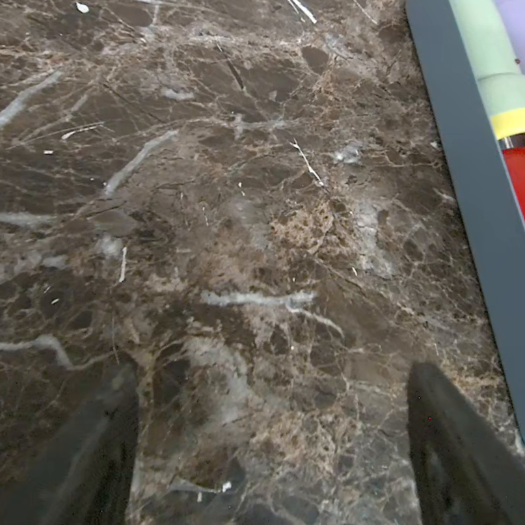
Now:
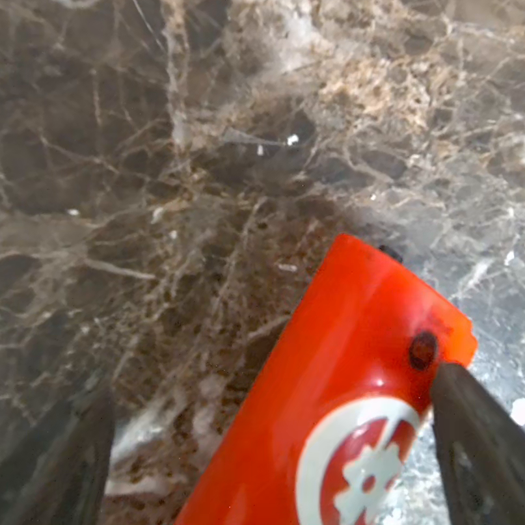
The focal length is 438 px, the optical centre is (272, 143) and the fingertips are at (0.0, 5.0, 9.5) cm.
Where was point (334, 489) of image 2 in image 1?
out of view
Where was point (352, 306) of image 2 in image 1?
out of view
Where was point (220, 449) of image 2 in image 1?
out of view
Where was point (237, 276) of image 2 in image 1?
out of view
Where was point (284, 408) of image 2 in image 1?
out of view
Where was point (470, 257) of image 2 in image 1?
out of view
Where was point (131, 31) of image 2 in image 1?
[113, 384]
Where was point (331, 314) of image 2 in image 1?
out of view
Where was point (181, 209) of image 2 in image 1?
out of view
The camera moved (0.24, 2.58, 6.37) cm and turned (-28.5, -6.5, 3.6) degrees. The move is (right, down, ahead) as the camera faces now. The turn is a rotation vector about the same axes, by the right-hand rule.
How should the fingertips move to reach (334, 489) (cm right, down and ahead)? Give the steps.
Same point in image 1: out of view, so can't triangulate
Estimated depth ≈ 8.4 cm
Right of the camera ≈ 1.2 cm
Down from the camera ≈ 6.2 cm
Offset = (right, down, depth) - fingertips = (1.2, 6.2, 8.4) - (0.0, 5.0, 9.5) = (1.2, 1.2, -1.1) cm
If I closed now, would that point be between the fingertips? yes
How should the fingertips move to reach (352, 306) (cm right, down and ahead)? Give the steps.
Same point in image 1: out of view, so can't triangulate
Estimated depth ≈ 9.2 cm
Right of the camera ≈ 1.7 cm
Down from the camera ≈ 3.2 cm
Offset = (right, down, depth) - fingertips = (1.7, 3.2, 9.2) - (0.0, 5.0, 9.5) = (1.7, -1.8, -0.3) cm
If I closed now, would that point be between the fingertips? maybe
